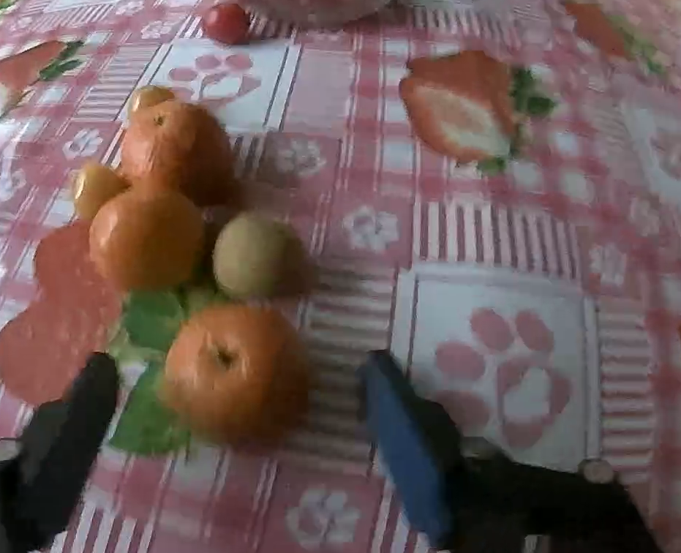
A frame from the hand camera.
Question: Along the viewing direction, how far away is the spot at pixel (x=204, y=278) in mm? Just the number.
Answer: 141

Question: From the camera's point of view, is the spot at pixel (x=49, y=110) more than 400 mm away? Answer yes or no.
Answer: No.

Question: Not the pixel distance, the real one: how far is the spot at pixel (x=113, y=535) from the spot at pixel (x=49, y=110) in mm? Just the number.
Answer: 198

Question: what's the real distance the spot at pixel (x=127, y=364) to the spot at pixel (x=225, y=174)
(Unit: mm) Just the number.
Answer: 72

